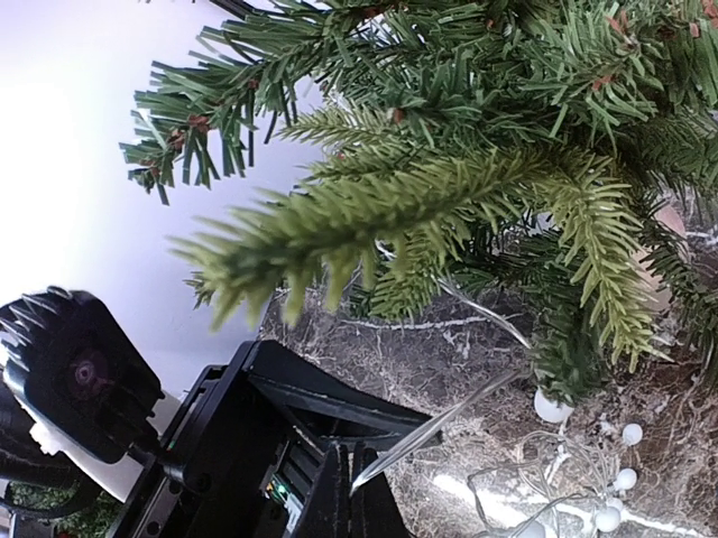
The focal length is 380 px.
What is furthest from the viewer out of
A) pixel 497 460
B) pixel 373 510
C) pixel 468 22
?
pixel 497 460

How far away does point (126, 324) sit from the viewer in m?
0.658

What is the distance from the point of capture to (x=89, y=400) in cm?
9.0

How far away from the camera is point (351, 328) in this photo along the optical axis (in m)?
0.527

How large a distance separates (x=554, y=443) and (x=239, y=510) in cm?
24.9

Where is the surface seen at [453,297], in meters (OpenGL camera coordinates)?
(0.114, -0.030, -0.406)

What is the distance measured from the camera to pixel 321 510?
6.4cm

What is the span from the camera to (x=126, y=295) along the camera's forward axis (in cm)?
65.5

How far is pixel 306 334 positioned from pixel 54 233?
0.510 m

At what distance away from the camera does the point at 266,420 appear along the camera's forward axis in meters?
0.156

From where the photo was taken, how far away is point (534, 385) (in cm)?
29.5

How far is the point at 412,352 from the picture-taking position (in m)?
0.424

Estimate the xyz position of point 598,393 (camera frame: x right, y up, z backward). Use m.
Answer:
(0.195, -0.097, -0.246)

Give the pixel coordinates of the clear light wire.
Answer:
(444, 416)

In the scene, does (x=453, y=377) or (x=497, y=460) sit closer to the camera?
(x=497, y=460)

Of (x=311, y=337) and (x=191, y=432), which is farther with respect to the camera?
(x=311, y=337)

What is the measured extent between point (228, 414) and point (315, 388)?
3.7 cm
